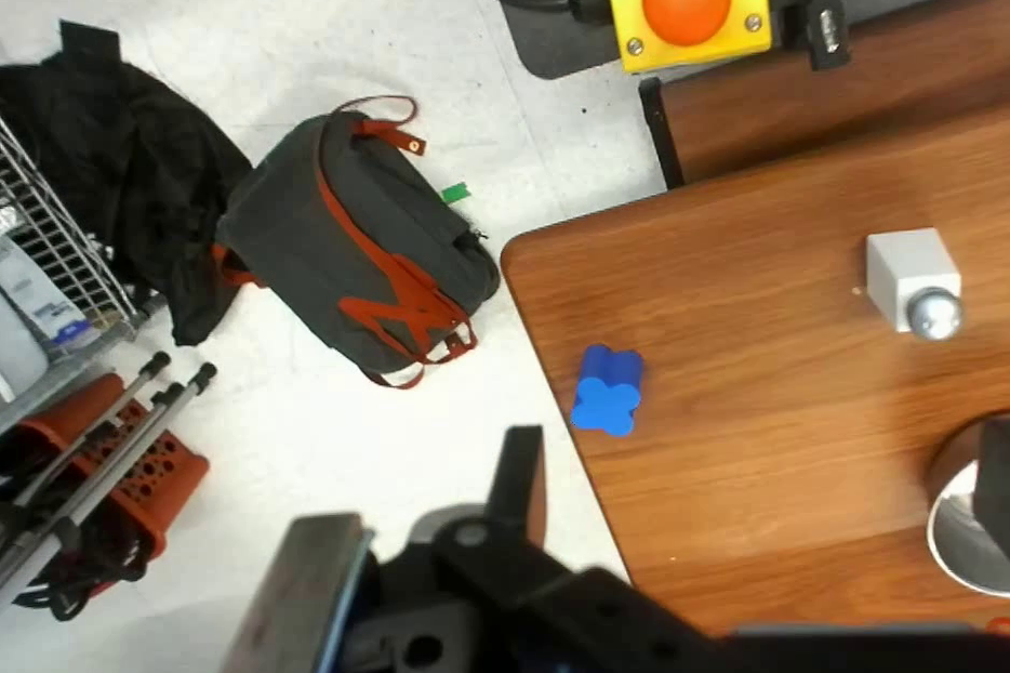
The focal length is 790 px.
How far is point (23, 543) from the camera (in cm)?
100.3
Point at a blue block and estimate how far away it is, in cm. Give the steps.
Position in the image: (609, 372)
Opposite edges: (601, 428), (616, 352)
Size in the image = √((616 - 601)² + (428 - 352)²) = 77 px
Real size ≈ 4.6 cm
Depth = focal length · real size / size in the image = 790 · 4.6 / 77 = 47.2 cm
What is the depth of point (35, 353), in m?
1.178
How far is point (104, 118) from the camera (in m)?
1.135
